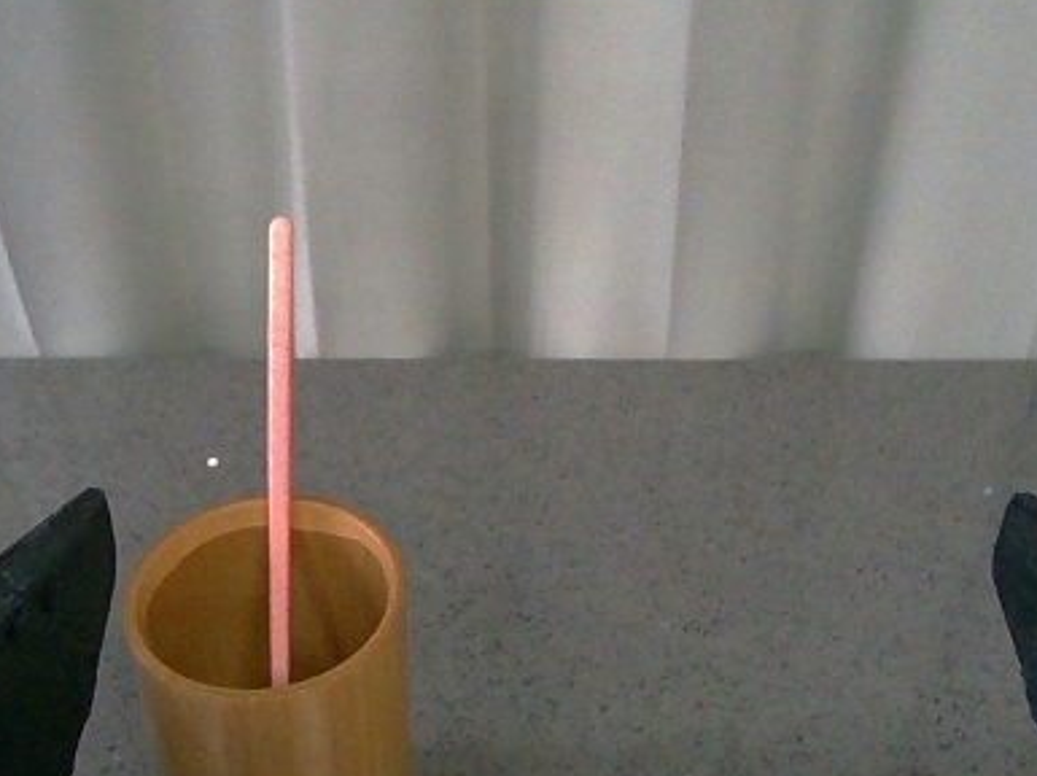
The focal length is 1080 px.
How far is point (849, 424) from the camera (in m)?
0.580
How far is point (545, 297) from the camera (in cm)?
63.6
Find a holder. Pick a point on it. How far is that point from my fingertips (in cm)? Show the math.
Where the fingertips would meet: pixel (530, 521), depth ≈ 10.0 cm
Holder: pixel (270, 709), depth ≈ 27.7 cm
Ahead = object depth - fingertip depth = 27.7 - 10.0 = 17.7 cm
Right of the fingertips ≈ -5.3 cm
Down from the fingertips ≈ 8.9 cm
Total distance = √(ahead² + right² + down²) = √(17.7² + (-5.3)² + 8.9²) = 20.5 cm
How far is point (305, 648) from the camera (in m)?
0.358
